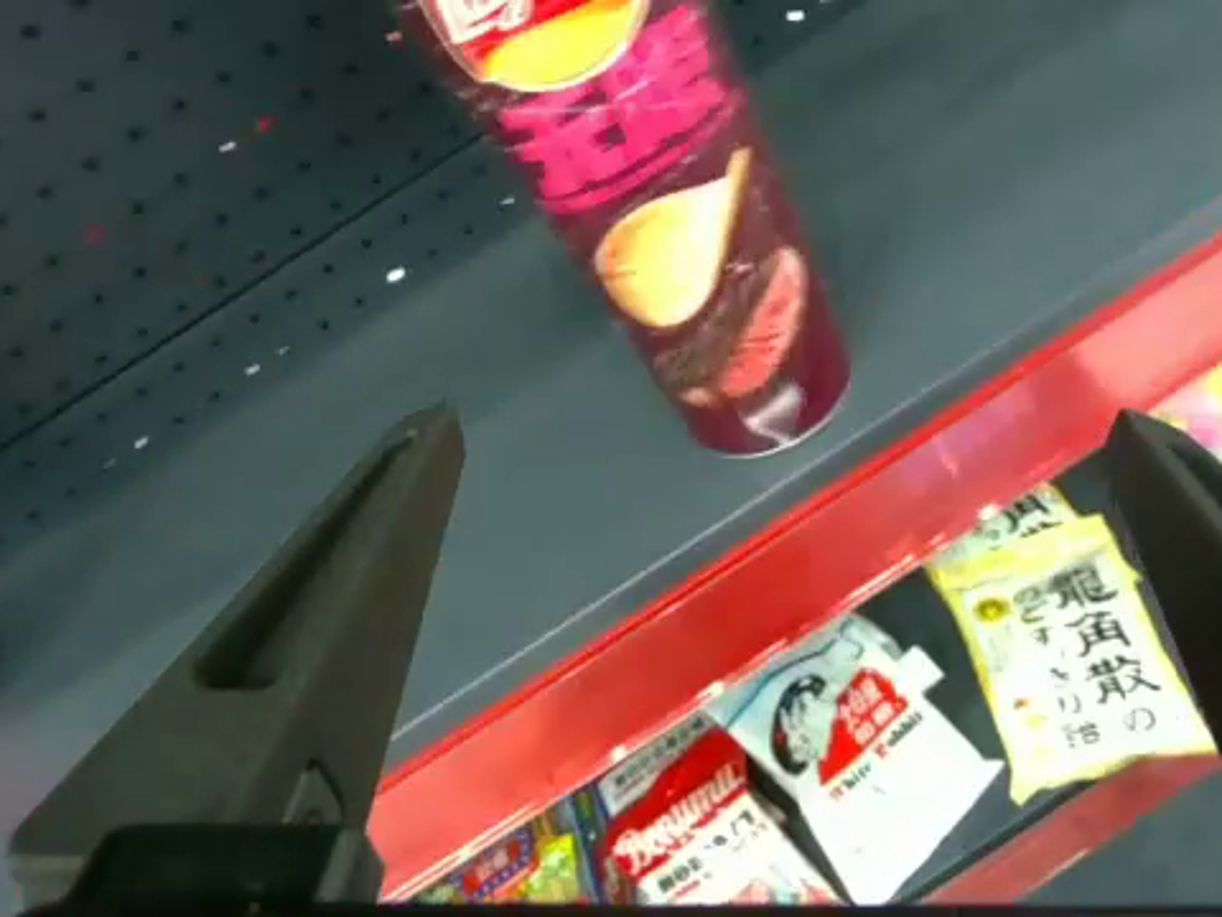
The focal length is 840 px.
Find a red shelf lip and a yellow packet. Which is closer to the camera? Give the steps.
Red shelf lip: at (1029, 421), depth ~ 27.0 cm
Yellow packet: at (1093, 709), depth ~ 56.4 cm
Comparison: 27.0 < 56.4
Closer to the camera: red shelf lip
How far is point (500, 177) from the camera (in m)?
0.46
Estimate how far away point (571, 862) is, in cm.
63.5
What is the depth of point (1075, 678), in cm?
58.1
